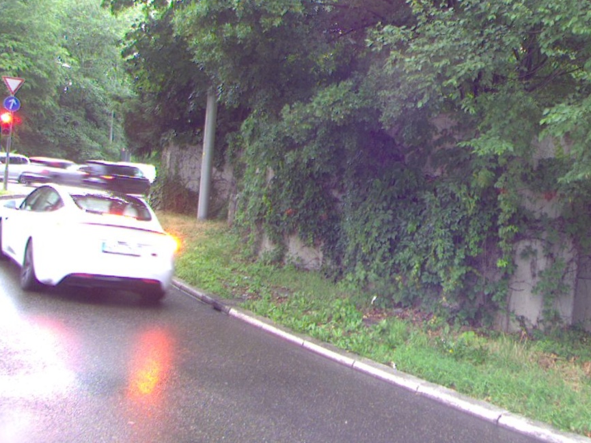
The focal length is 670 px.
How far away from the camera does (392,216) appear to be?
390 inches

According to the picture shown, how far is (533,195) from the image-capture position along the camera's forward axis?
8.96 meters

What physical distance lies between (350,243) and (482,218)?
281cm

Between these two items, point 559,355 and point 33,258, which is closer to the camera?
point 559,355

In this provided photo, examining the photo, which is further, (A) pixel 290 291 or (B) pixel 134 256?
(A) pixel 290 291

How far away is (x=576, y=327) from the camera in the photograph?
8995 mm

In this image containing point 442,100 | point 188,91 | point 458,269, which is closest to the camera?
point 442,100

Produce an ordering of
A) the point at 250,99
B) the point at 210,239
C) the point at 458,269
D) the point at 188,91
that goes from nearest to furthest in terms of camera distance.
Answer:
the point at 458,269 < the point at 250,99 < the point at 210,239 < the point at 188,91

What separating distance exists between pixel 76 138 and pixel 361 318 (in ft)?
201

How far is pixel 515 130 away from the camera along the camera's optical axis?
24.6 ft

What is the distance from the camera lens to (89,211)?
31.0ft

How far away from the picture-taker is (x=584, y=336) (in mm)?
8769

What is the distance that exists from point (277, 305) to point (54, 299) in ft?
9.88

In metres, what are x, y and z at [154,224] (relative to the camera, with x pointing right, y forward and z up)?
(-1.87, 9.50, -0.04)

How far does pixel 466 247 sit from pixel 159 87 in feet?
63.7

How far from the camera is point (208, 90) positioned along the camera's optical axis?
21742 millimetres

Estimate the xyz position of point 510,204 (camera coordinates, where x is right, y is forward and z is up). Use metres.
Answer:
(2.47, 7.50, 0.19)

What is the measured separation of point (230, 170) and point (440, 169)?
16125 mm

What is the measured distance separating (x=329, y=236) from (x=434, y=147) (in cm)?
407

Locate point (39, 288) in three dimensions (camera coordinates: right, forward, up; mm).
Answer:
(-3176, 9060, -815)

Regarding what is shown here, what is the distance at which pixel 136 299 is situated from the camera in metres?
10.1

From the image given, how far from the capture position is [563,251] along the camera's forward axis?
8.99 m

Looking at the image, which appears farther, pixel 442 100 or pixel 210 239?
pixel 210 239
